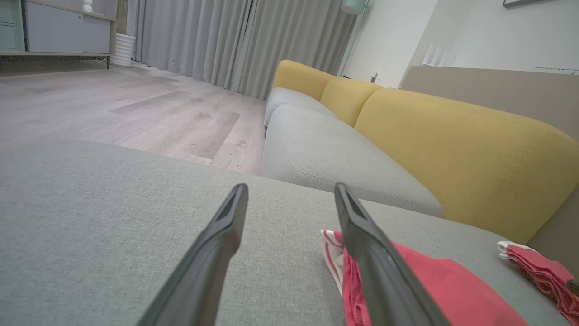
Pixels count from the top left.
the surface at (162, 135) to the surface at (156, 41) straight line = 271 cm
larger camera distance the surface at (121, 49) or the surface at (156, 41) = the surface at (156, 41)
3D dist the surface at (121, 49) to the surface at (475, 160) = 335 cm
dist the surface at (320, 269) to the surface at (339, 90) = 216 cm
the surface at (320, 269) observed depth = 23 cm
camera depth of the surface at (64, 79) = 161 cm
farther from viewpoint the surface at (162, 135) vs the surface at (475, 160) = the surface at (162, 135)
the surface at (339, 90) distance from viewpoint = 214 cm
